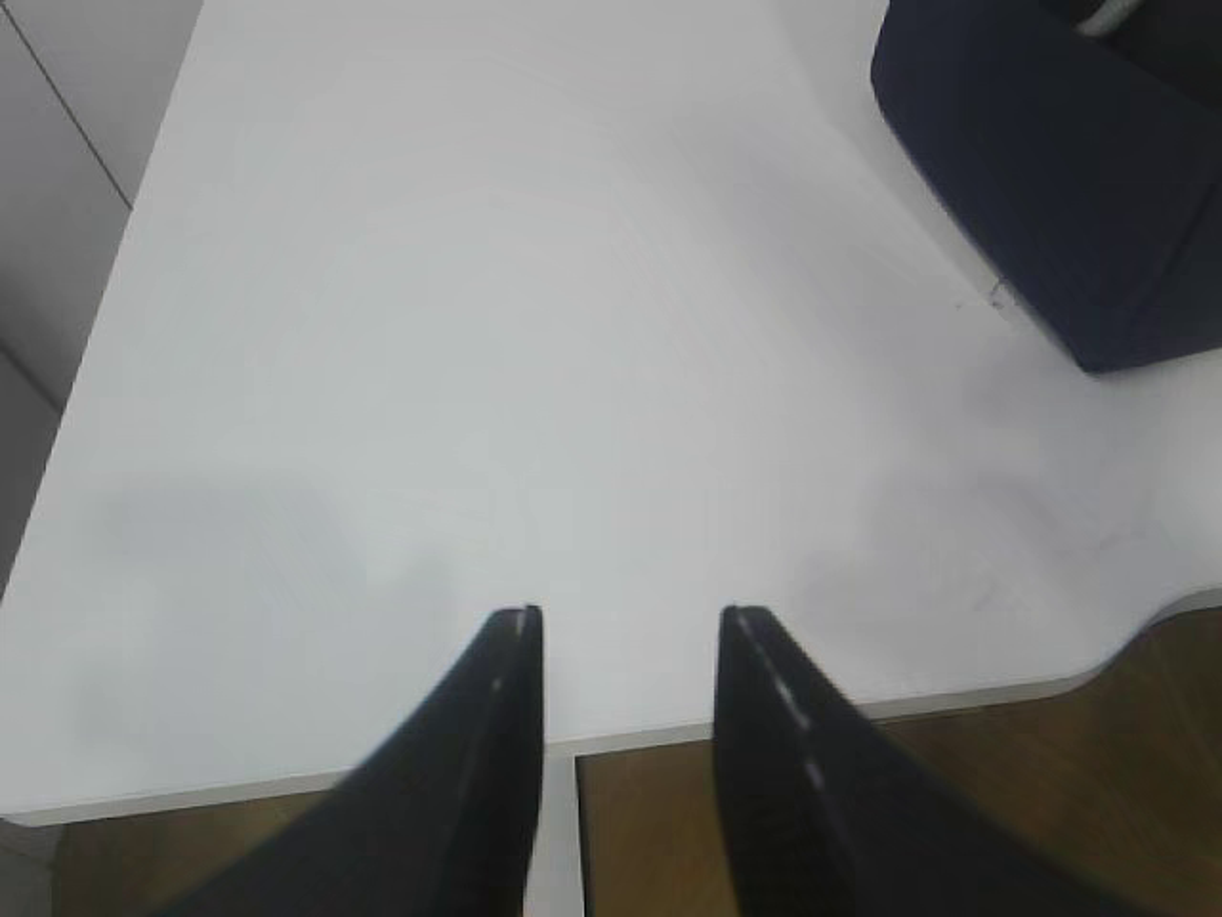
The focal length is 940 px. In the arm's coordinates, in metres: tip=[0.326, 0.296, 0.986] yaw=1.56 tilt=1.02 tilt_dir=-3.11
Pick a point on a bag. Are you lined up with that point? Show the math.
Bag: at (1070, 172)
Going straight down, the gripper lands: below the image
Gap right in the image ≈ 0.164 m
Gap up in the image ≈ 0.259 m
Image right, in the arm's axes = (cos(yaw), sin(yaw)) = (cos(1.56), sin(1.56)) = (0.011, 1.000)
Image up, in the arm's axes = (-sin(yaw), cos(yaw)) = (-1.000, 0.011)
Move = gap right · image right + gap up · image up = 0.164 · (0.011, 1.000) + 0.259 · (-1.000, 0.011) = (-0.257, 0.167) m
Target = tip + move = (0.326, 0.296) + (-0.257, 0.167) = (0.069, 0.463) m
Length of the move = √((-0.257)² + 0.167²) = 0.306 m
Lined up (within 0.02 m)? 0.306 ≥ 0.02, so no
